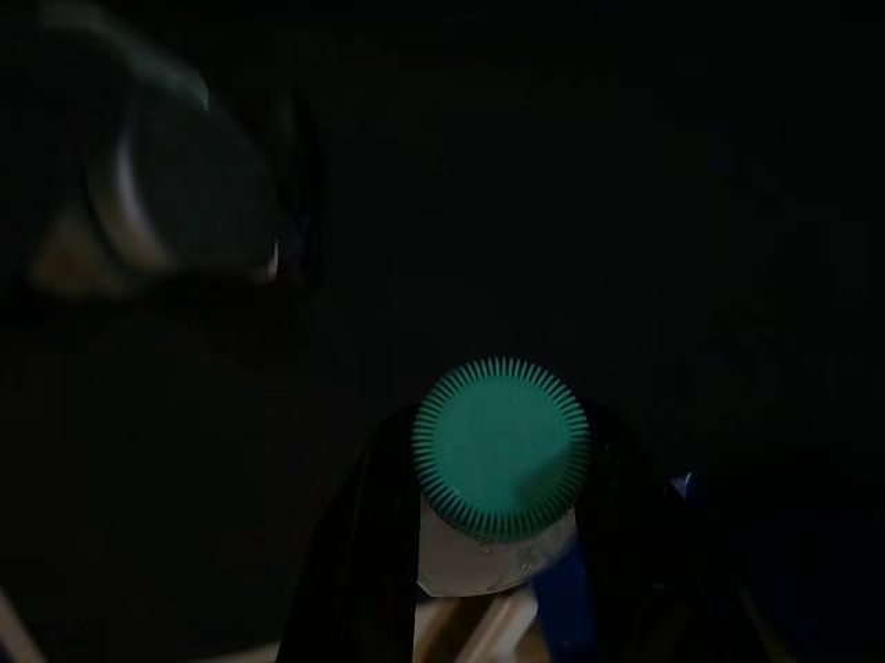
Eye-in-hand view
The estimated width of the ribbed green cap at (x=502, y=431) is 2.8 centimeters.
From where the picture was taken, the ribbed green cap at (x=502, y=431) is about 8.5 centimeters away.
